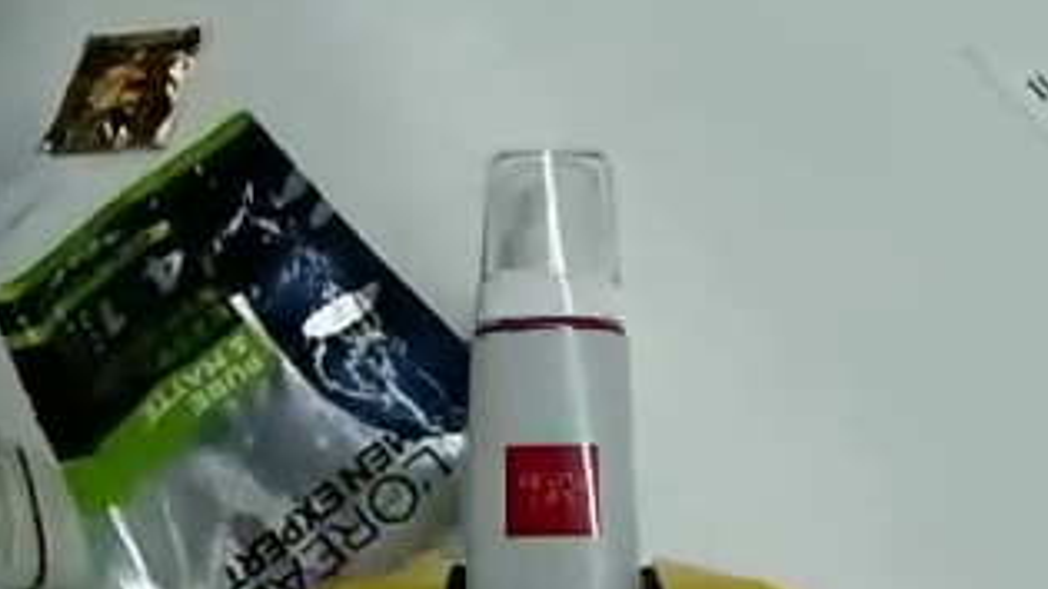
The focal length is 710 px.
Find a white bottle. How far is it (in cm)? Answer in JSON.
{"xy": [547, 490], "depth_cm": 10.9}
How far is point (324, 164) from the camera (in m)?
0.221
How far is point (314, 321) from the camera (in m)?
0.189
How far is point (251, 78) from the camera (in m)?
0.241
